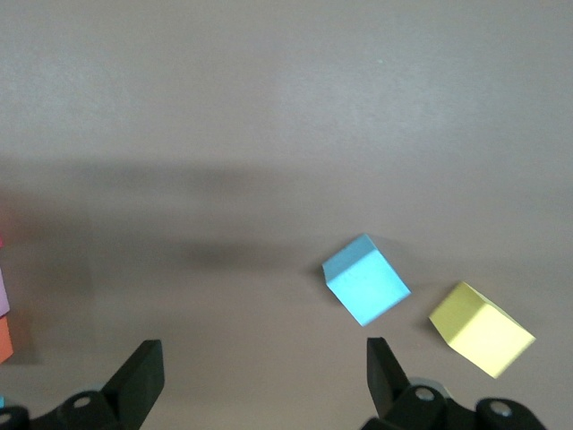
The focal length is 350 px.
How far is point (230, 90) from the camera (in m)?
0.359
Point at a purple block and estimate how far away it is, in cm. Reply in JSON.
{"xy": [4, 306], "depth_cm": 42.2}
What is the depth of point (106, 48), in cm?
35.4
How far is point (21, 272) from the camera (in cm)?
41.5
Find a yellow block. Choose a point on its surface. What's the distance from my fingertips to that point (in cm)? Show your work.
Where the fingertips would meet: pixel (265, 342), depth ≈ 16.4 cm
Yellow block: pixel (470, 322), depth ≈ 34.3 cm
Ahead = object depth - fingertip depth = 34.3 - 16.4 = 17.9 cm
Right of the fingertips ≈ 19.2 cm
Down from the fingertips ≈ 4.6 cm
Straight-line distance = sqrt(ahead^2 + right^2 + down^2) = sqrt(17.9^2 + 19.2^2 + 4.6^2) = 26.6 cm
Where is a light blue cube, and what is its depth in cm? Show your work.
Pixel: (363, 279)
Edge pixels: (340, 251), (385, 310)
Span in pixels = sqrt((385 - 340)^2 + (310 - 251)^2) = 74 px
True span ≈ 7.6 cm
Depth = focal length * true span / span in pixels = 350 * 7.6 / 74 = 35.9 cm
